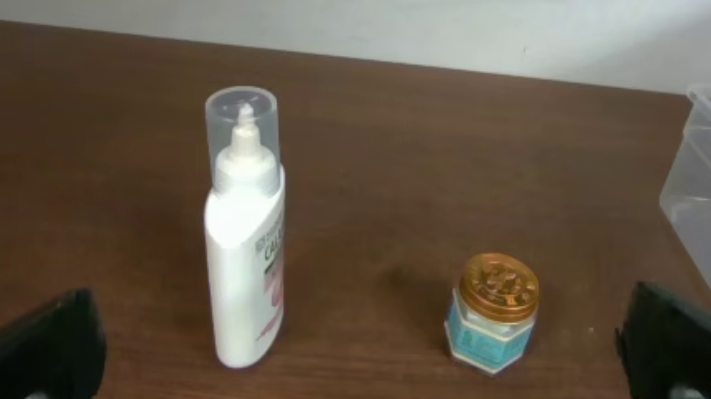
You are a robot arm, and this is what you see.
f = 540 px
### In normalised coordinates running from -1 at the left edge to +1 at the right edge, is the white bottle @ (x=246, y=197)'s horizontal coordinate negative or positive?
Negative.

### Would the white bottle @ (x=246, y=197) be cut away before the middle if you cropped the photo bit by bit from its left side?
Yes.

